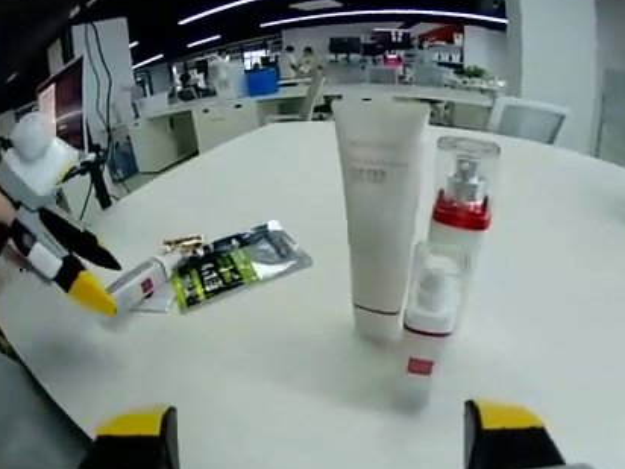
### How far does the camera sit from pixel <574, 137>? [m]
1.902 meters

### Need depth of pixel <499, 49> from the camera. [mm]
4135 millimeters

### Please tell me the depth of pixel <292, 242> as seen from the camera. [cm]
41.2 centimeters

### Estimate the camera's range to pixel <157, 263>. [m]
0.347 meters

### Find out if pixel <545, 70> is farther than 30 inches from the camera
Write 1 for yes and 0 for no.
1

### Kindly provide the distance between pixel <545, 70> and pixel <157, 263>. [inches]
109.5 inches

